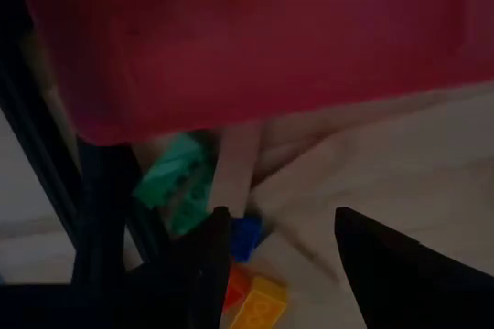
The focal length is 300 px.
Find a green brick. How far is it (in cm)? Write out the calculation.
Pixel: (177, 181)
Edges: (157, 160), (181, 184)
Span in pixels = √((181 - 157)² + (184 - 160)²) = 34 px
True span ≈ 2.4 cm
Depth = focal length × true span / span in pixels = 300 × 2.4 / 34 = 21.2 cm
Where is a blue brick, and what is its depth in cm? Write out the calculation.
Pixel: (242, 235)
Edges: (248, 215), (248, 260)
Span in pixels = 260 - 215 = 45 px
True span ≈ 3.7 cm
Depth = focal length × true span / span in pixels = 300 × 3.7 / 45 = 24.7 cm
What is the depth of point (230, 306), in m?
0.26
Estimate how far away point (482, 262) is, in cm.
24.7
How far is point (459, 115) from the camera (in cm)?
21.0
